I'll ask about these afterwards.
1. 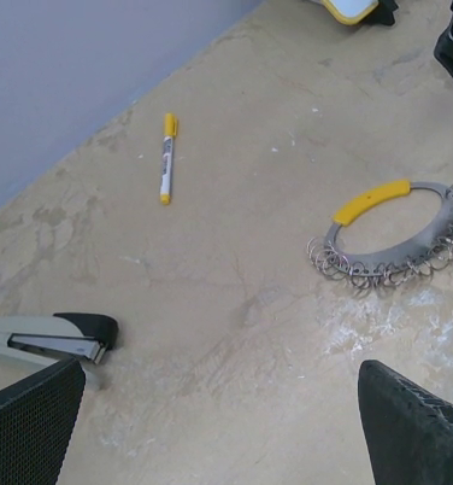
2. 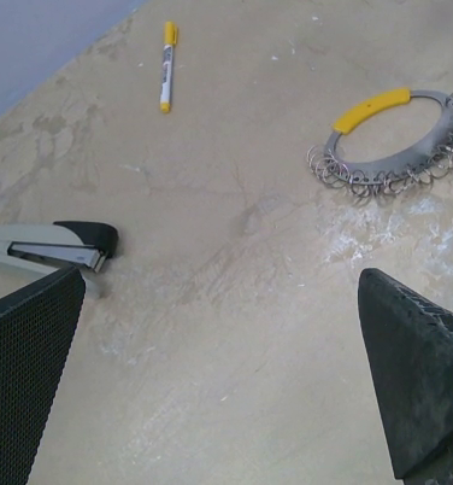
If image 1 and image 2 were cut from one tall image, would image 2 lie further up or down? down
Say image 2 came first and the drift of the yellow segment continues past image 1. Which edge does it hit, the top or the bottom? the bottom
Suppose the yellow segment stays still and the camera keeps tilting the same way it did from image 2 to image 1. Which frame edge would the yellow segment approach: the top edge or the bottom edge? the bottom edge
